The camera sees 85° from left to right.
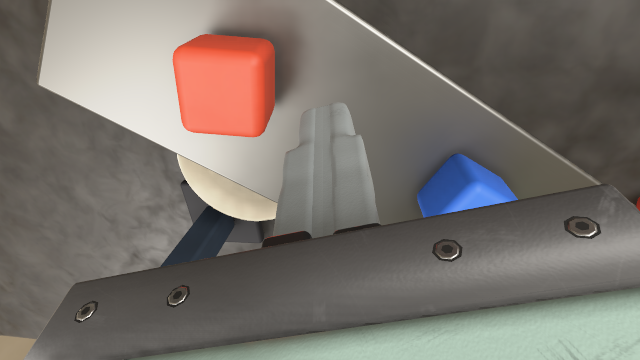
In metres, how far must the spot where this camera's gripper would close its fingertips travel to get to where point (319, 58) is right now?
0.060

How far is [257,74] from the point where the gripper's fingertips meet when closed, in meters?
0.040

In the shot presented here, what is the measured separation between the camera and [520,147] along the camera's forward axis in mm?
215

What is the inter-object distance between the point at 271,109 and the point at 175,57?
54 millimetres

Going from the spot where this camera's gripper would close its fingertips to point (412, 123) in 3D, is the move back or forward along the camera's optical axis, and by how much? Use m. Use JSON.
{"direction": "forward", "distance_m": 0.059}

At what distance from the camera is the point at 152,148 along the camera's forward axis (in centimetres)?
39.2

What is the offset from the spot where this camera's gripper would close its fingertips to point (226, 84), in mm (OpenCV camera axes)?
(-46, -20, 7)

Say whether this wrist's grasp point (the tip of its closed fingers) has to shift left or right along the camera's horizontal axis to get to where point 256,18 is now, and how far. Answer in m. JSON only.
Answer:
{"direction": "left", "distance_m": 0.037}

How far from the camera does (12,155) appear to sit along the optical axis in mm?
431

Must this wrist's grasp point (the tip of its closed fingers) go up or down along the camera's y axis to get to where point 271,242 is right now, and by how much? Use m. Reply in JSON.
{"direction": "down", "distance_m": 0.039}

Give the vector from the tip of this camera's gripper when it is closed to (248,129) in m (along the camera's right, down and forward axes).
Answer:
(-0.039, -0.001, 0.019)

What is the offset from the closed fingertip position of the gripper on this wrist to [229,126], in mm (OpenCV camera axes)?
(-48, -3, 18)

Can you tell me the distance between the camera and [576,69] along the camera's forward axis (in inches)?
11.26

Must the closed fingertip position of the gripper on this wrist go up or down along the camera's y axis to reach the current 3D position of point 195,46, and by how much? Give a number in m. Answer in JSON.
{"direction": "up", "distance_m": 0.036}

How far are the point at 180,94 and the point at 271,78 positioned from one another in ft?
0.150

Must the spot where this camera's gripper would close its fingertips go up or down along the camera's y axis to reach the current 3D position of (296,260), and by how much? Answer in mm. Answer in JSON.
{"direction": "down", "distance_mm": 39}

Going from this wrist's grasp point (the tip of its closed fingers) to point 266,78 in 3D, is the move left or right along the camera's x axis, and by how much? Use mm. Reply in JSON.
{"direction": "left", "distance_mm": 29}

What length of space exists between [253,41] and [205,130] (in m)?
0.050

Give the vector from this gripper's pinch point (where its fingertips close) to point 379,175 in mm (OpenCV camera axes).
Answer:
(36, 21, 79)

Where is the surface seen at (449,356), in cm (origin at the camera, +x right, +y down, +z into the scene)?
(1.7, 2.3, 4.5)
